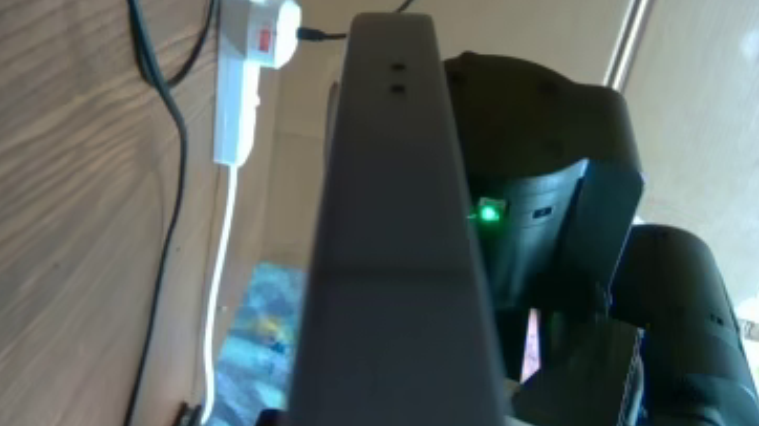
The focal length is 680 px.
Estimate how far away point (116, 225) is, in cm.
38.5
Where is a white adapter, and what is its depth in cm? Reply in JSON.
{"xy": [258, 17], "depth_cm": 52.6}
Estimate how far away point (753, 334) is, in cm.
103.8
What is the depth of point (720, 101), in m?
0.891
